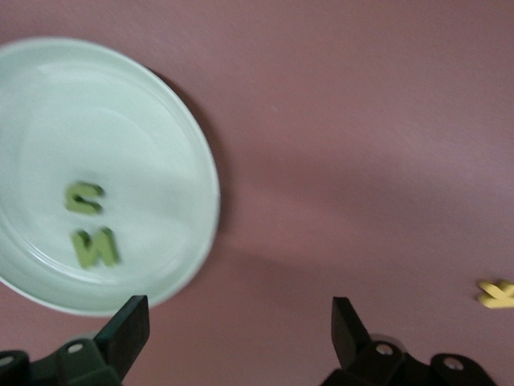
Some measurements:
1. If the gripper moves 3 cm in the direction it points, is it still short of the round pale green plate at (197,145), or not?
Yep
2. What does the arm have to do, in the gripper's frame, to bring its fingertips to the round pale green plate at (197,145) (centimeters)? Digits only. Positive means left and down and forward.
+3.3, -9.3, +5.8
